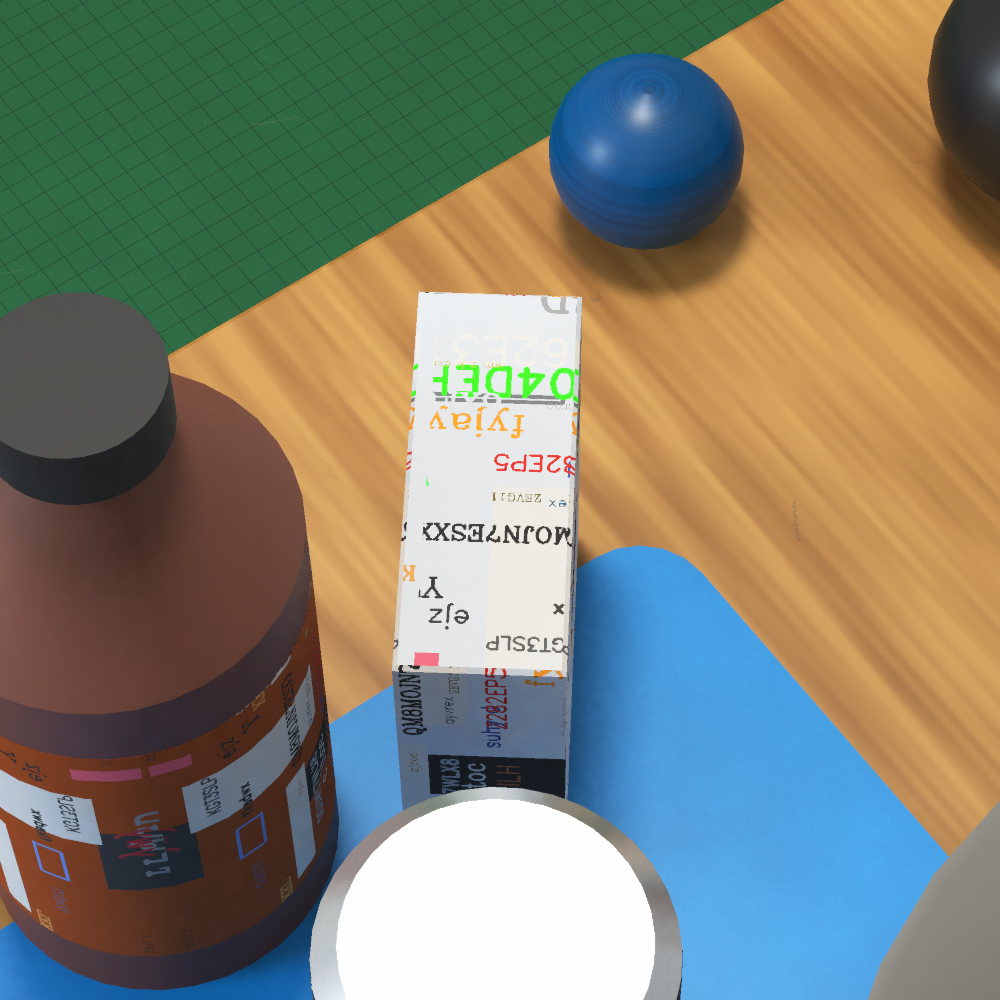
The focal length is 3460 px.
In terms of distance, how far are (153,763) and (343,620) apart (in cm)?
11.9

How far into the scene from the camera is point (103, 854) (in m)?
0.582

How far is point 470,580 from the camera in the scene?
0.579 meters

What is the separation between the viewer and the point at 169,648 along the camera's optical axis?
0.537 metres

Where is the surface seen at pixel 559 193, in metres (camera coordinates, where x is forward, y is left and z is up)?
(0.703, -0.012, 0.062)

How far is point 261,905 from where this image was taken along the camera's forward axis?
0.616 metres

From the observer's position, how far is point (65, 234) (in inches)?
69.12

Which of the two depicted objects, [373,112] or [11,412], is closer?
[11,412]

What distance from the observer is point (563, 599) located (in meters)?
0.577

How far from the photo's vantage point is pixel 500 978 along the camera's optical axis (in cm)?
48.5

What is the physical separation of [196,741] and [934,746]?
0.541ft

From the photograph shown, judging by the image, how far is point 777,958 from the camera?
63.1cm

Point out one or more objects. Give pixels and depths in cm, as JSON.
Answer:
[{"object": "ball", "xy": [646, 151], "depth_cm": 68.5}, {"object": "box", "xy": [489, 546], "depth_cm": 58.2}]

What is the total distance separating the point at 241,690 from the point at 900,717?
0.159m

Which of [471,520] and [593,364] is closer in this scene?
[471,520]

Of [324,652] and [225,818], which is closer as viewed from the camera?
[225,818]

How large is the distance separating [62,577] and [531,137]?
127.4 centimetres

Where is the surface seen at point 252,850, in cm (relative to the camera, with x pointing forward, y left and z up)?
(59.7, 4.3, -6.1)
